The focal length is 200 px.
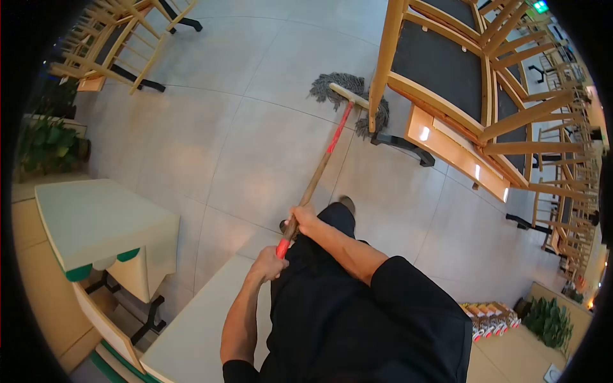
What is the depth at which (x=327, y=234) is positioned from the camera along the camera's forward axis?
18.74 inches

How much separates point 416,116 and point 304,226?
0.470m

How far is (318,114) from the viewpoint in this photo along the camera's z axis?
1198 mm

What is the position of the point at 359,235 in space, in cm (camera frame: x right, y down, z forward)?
(30.2, 23.8, 127.8)

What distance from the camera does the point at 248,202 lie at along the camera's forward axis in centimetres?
127.7

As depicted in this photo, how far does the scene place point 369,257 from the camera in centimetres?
41.6

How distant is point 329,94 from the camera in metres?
1.177

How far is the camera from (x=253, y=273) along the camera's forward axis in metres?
0.410

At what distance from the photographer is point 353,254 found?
0.429 metres

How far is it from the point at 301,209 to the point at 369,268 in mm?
238

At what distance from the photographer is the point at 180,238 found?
4.184ft

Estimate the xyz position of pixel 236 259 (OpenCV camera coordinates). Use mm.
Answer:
(-544, 422, 1272)

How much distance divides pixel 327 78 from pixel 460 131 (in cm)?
99.5

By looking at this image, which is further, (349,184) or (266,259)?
(349,184)

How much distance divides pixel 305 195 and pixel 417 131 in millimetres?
401

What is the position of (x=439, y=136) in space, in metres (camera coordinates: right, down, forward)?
(0.400, -0.202, 0.512)

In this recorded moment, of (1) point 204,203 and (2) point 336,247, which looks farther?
(1) point 204,203

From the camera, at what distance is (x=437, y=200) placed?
4.181 ft

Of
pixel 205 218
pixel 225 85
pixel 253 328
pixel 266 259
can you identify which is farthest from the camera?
pixel 205 218

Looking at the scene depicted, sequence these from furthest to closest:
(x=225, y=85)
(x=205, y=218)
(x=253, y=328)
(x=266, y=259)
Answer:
(x=205, y=218) → (x=225, y=85) → (x=266, y=259) → (x=253, y=328)

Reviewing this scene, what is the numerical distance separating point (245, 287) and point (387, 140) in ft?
3.590

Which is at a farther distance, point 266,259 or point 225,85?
point 225,85

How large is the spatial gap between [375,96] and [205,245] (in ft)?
4.657
